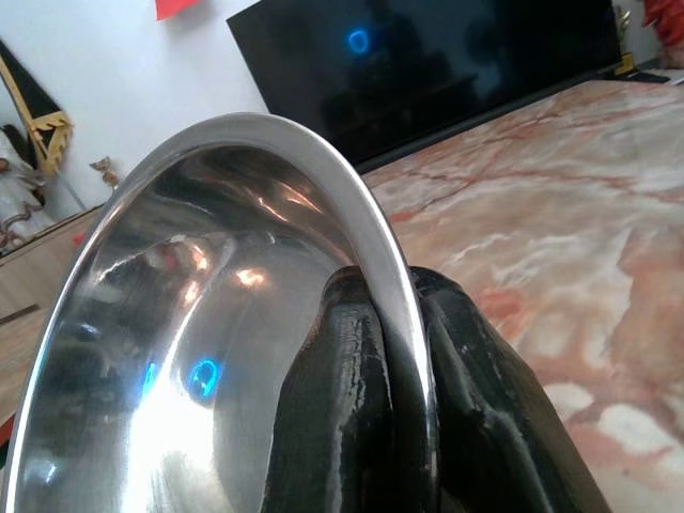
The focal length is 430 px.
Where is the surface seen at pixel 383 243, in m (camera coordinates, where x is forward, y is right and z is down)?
(0.076, 0.008, -0.002)

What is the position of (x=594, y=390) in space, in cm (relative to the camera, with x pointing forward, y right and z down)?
(22.5, 13.4, 7.2)

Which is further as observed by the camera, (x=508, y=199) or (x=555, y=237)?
(x=508, y=199)

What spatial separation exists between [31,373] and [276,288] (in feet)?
0.349

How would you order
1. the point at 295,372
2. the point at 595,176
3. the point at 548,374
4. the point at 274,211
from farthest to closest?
1. the point at 595,176
2. the point at 548,374
3. the point at 274,211
4. the point at 295,372

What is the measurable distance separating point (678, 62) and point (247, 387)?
1.565 m

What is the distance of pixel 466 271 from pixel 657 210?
156mm

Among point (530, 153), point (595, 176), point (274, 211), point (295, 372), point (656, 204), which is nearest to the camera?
point (295, 372)

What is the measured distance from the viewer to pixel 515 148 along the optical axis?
0.638 m

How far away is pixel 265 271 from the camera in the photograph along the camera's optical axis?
5.96 inches

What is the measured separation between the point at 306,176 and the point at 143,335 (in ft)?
0.396

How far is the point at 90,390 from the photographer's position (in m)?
0.174

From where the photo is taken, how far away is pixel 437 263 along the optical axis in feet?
1.390

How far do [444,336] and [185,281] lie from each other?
133mm

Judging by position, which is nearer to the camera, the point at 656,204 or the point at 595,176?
the point at 656,204

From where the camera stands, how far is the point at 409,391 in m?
0.065

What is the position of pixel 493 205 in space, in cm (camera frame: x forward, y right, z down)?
(48.8, 17.3, -5.5)

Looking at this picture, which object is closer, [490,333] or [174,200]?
[490,333]

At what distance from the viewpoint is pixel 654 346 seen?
23.2 cm

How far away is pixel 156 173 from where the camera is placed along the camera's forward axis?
0.143 metres

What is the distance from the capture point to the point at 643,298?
0.266m

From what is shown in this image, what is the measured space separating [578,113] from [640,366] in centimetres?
54.9

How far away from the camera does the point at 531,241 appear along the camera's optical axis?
38.2 cm
